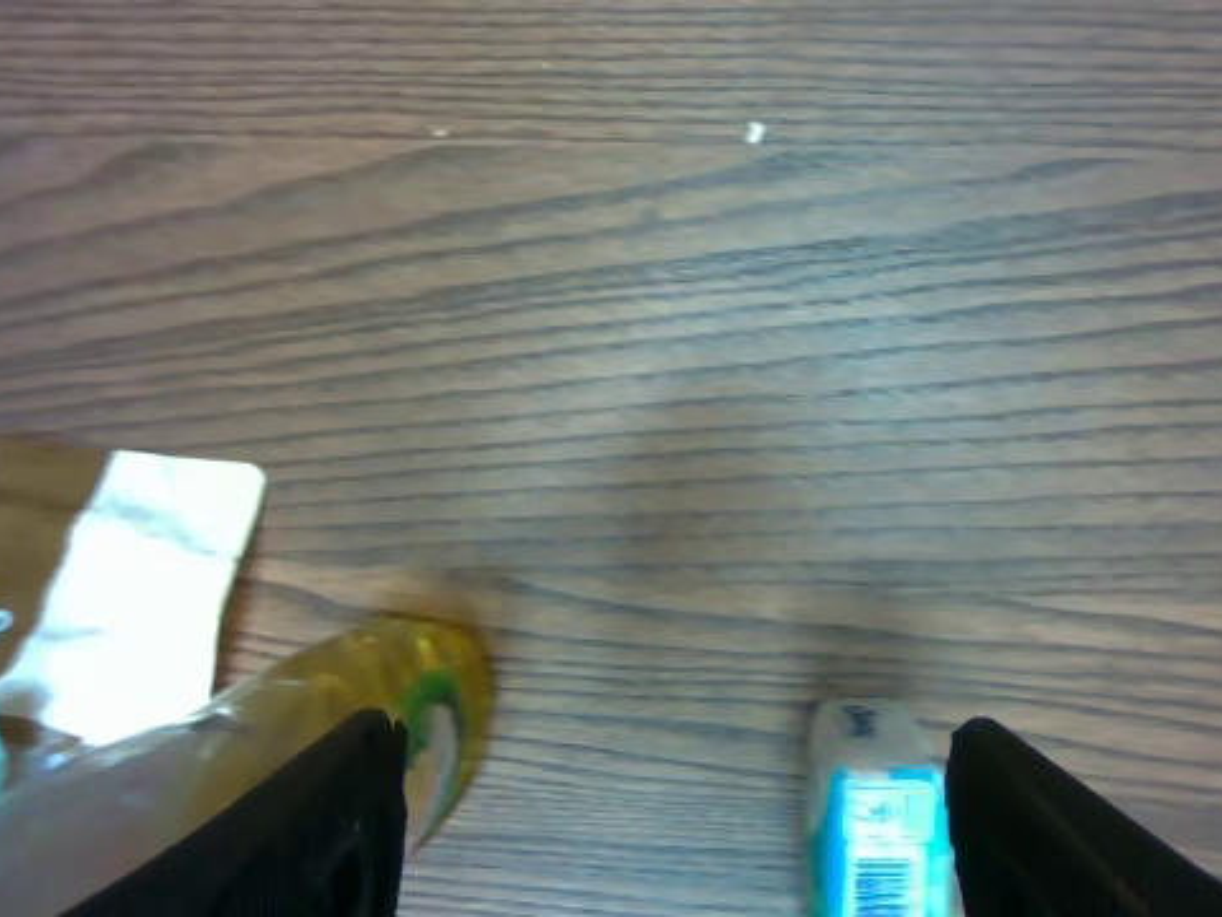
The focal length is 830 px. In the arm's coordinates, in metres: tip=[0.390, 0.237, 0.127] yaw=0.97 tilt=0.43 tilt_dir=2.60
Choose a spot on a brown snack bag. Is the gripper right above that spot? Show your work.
Brown snack bag: at (70, 546)
Going straight down, the gripper lands at: (711, 583)
Offset right in the picture ≈ -0.172 m
Offset up in the picture ≈ 0.009 m
Picture right, in the arm's axes = (cos(yaw), sin(yaw)) = (cos(0.97), sin(0.97)) = (0.565, 0.825)
Picture up, in the arm's axes = (-sin(yaw), cos(yaw)) = (-0.825, 0.565)
Move = offset right * picture right + offset up * picture up = -0.172 * (0.565, 0.825) + 0.009 * (-0.825, 0.565) = (-0.105, -0.137) m
Target = tip + move = (0.390, 0.237) + (-0.105, -0.137) = (0.285, 0.100) m
Length of the move = sqrt((-0.105)^2 + (-0.137)^2) = 0.173 m
Lined up (within 0.02 m)? 0.173 >= 0.02, so no
